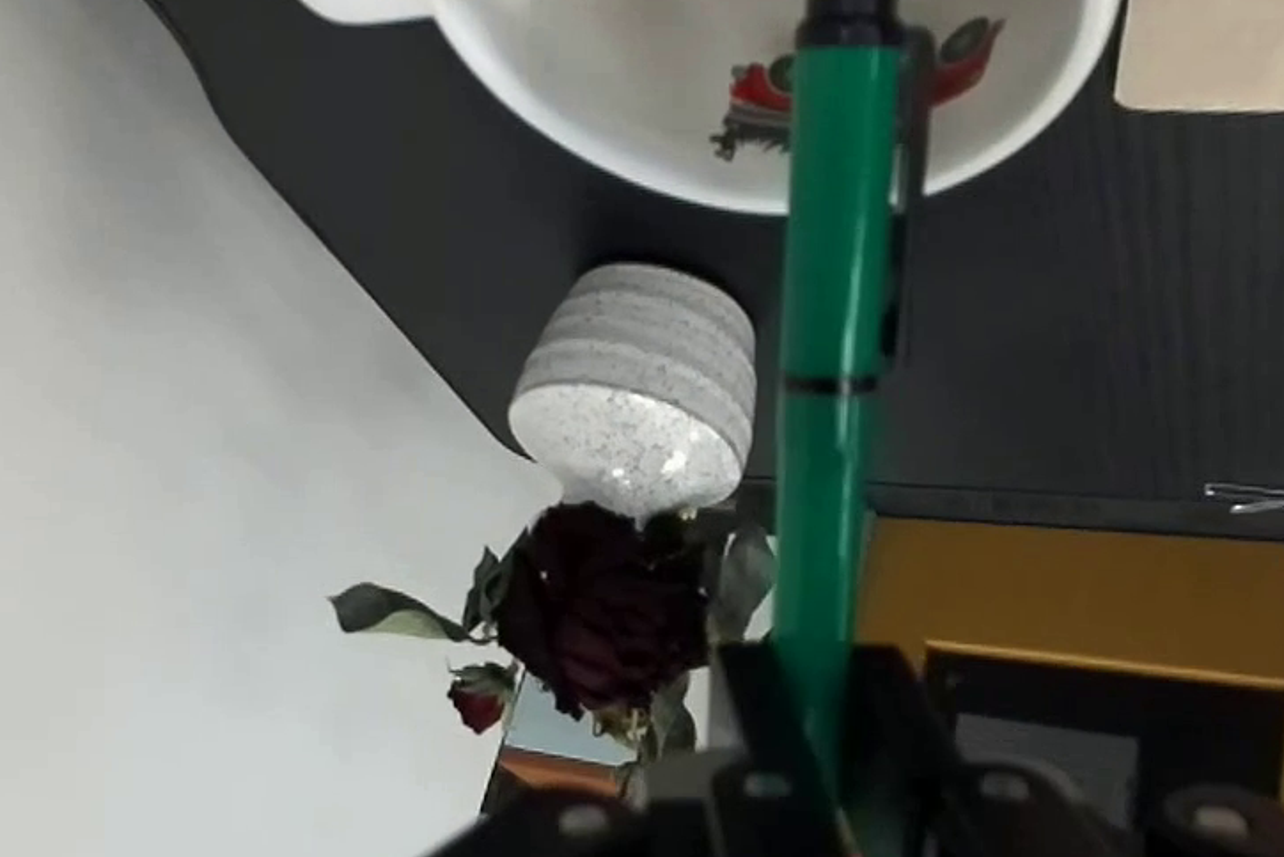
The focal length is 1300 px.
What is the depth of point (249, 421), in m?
0.567
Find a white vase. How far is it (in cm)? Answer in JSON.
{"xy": [637, 378], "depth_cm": 37.4}
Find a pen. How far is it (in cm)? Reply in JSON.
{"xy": [832, 265], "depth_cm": 14.2}
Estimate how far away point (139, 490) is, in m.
0.519
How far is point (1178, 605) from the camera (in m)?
2.158
